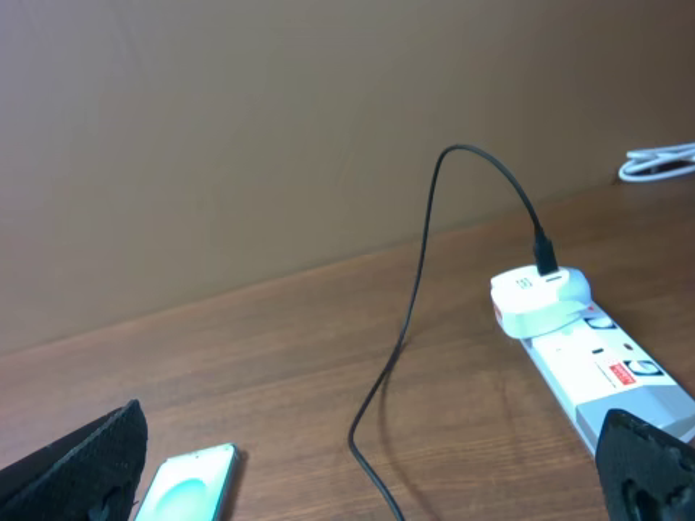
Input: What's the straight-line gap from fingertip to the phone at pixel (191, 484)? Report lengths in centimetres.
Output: 31.1 centimetres
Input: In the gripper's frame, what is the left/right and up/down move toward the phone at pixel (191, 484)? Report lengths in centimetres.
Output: 13.4 centimetres to the left and 22.2 centimetres down
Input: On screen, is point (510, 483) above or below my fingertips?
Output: below
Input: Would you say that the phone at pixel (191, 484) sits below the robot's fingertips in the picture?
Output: yes
